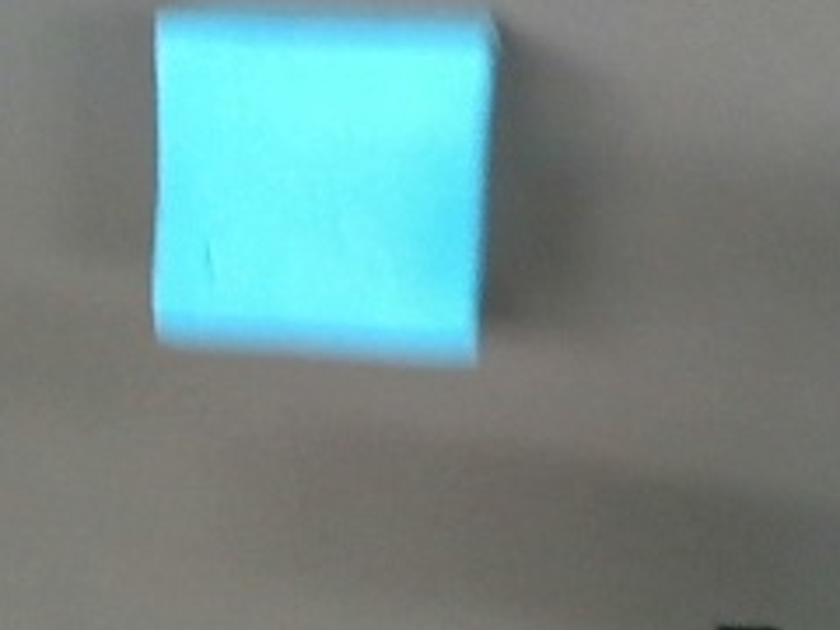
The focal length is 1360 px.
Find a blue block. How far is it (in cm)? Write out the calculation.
Pixel: (323, 138)
Opposite edges: (159, 180), (484, 187)
Span in pixels = √((484 − 159)² + (187 − 180)²) = 325 px
True span ≈ 6.1 cm
Distance from the camera = focal length × true span ÷ span in pixels = 1360 × 6.1 ÷ 325 = 25.5 cm
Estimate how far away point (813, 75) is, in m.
0.30
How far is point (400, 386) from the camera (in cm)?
32.0
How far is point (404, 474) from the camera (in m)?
0.32
